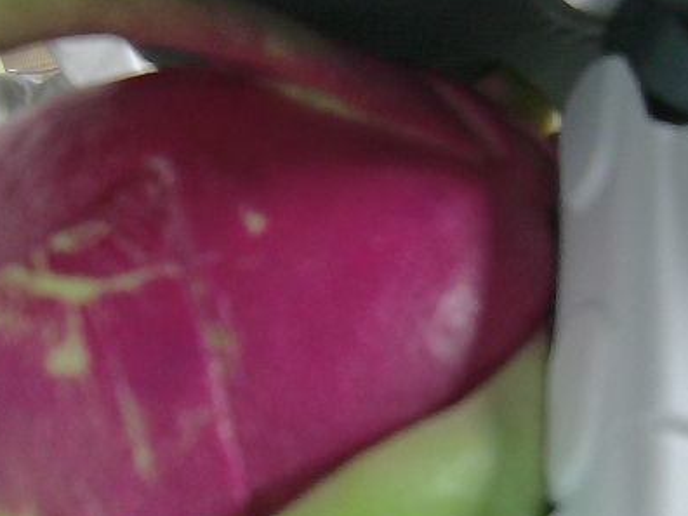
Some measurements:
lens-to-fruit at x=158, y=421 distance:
6.6 centimetres.
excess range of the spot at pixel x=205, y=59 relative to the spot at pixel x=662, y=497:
2.0 centimetres.
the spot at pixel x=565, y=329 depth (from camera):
7.0 centimetres.
